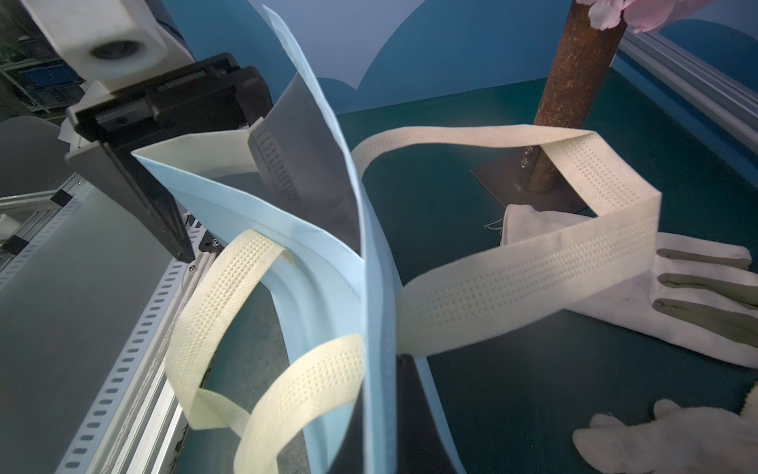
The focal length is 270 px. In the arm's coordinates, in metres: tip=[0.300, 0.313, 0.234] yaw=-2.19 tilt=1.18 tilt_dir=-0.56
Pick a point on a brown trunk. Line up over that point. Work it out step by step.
Brown trunk: pixel (588, 46)
Going straight down, the gripper lands at: (381, 373)
Gap right in the picture ≈ 0.198 m
Gap up in the picture ≈ 0.261 m
Picture right, in the arm's axes = (cos(yaw), sin(yaw)) = (cos(-2.19), sin(-2.19)) = (-0.580, -0.814)
Picture up, in the arm's axes = (-sin(yaw), cos(yaw)) = (0.814, -0.580)
Move = gap right * picture right + gap up * picture up = 0.198 * (-0.580, -0.814) + 0.261 * (0.814, -0.580) = (0.098, -0.313) m
Target = tip + move = (0.300, 0.313) + (0.098, -0.313) = (0.398, 0.000) m
Length of the move = sqrt(0.098^2 + (-0.313)^2) = 0.328 m
Lined up already (within 0.02 m)? 0.328 >= 0.02, so no
